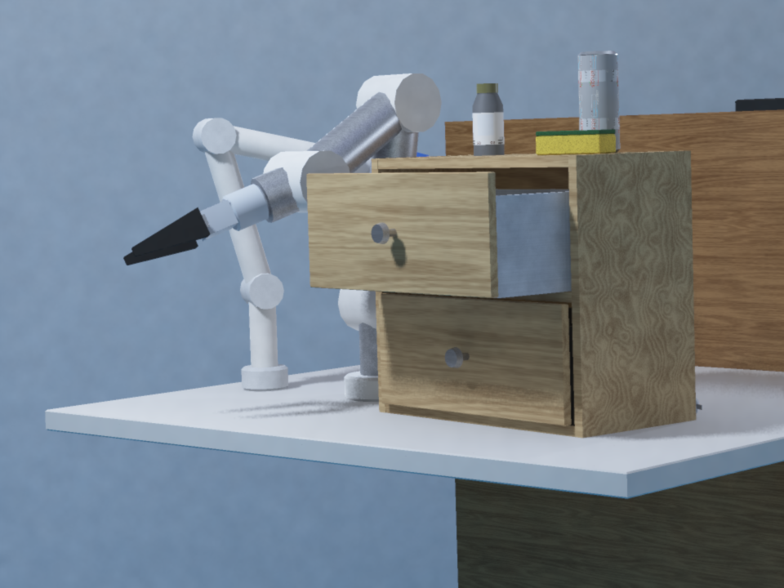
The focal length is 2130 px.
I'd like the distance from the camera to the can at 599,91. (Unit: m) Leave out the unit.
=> 2.80
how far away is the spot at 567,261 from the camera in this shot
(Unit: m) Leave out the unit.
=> 2.65
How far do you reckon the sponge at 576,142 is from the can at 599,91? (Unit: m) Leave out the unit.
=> 0.10
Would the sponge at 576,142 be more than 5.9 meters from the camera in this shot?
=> Nope.
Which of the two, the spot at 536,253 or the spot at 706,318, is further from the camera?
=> spot at 706,318
